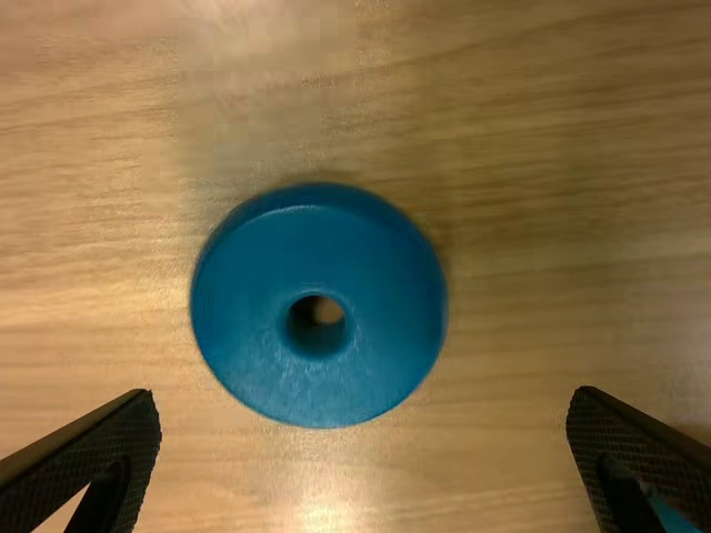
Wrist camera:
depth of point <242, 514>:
0.153m
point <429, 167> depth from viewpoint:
0.111m
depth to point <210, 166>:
0.112m
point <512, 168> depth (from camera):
0.111m
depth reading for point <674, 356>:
0.129m
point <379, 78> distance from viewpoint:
0.104m
